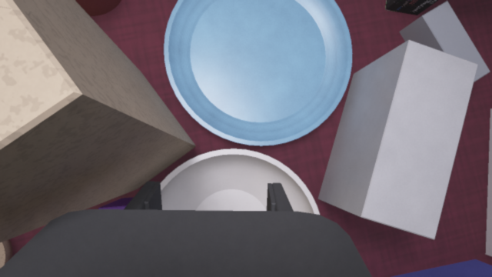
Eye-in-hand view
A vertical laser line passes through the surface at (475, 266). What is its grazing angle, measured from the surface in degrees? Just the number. 0
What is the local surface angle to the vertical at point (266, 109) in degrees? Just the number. 90
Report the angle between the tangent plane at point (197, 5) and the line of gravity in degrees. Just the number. 66
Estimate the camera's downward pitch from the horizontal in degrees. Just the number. 84
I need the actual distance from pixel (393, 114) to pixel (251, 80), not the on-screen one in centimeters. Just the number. 14.1
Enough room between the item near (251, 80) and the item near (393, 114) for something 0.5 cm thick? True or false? True
